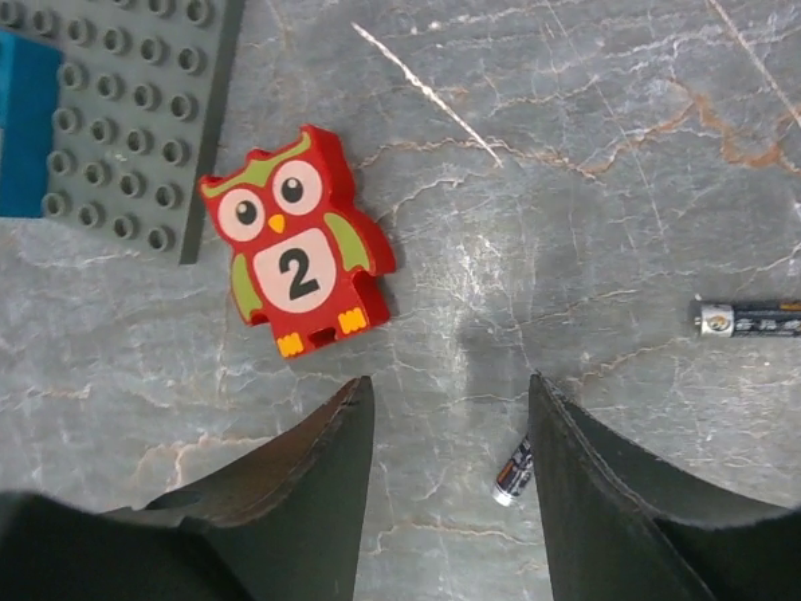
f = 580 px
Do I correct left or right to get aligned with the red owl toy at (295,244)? left
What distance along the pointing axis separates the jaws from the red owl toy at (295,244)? ~61 mm
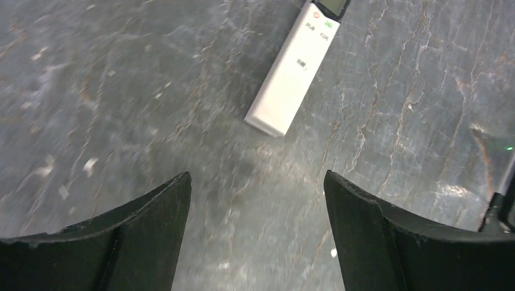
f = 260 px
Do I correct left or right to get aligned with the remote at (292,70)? right
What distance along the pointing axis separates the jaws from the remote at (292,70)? ~84 mm
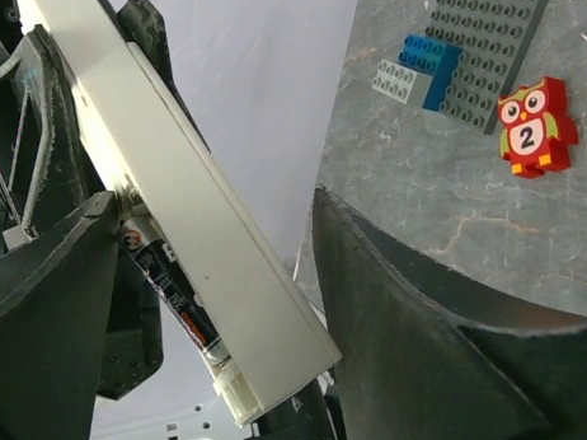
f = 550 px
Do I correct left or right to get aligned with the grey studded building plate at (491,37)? right
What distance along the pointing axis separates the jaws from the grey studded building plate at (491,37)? ~294 mm
